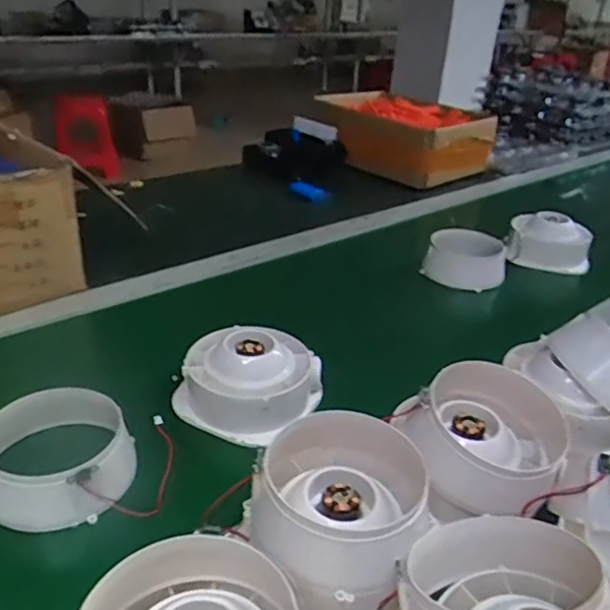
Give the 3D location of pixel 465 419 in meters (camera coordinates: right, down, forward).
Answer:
(0.139, 0.099, 0.511)

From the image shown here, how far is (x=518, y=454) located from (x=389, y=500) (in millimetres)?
135

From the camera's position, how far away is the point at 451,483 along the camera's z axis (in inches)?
18.14

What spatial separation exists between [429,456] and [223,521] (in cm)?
16.5

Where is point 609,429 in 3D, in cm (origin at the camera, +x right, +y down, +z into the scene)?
(28.7, 11.7, 55.9)

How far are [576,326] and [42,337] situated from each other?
662mm

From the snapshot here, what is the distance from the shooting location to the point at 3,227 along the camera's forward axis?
68.7 centimetres

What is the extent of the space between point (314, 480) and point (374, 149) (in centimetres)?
103.5

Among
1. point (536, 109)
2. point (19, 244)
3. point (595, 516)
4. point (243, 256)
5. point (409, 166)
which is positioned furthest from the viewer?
point (536, 109)

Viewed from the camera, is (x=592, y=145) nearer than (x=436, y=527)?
No

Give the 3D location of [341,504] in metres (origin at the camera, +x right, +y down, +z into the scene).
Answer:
(0.026, 0.142, 0.422)

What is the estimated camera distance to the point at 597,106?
1693 millimetres

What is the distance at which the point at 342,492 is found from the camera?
43.2cm

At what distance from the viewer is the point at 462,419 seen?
0.51m

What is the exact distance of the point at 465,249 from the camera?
0.90 meters

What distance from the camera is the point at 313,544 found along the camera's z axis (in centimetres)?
37.5

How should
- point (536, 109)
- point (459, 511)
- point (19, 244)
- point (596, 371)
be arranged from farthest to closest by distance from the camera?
point (536, 109), point (19, 244), point (596, 371), point (459, 511)

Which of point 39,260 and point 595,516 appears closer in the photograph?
point 595,516

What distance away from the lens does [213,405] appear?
59.8 cm

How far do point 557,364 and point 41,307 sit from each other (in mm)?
585

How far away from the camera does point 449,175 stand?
1266 millimetres

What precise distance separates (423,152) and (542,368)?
0.72m
